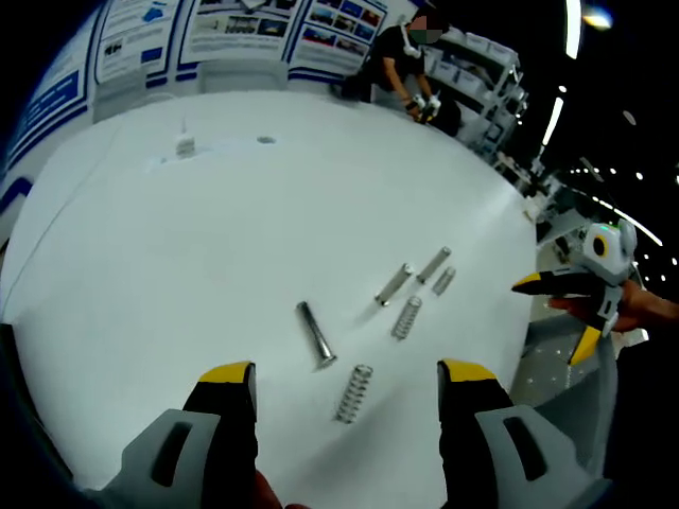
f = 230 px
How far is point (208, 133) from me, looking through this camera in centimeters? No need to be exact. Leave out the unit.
36
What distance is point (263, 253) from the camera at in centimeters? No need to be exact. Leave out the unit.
23
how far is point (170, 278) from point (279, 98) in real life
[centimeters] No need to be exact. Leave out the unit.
84
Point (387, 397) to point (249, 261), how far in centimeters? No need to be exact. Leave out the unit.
19
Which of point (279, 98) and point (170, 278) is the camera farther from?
point (279, 98)
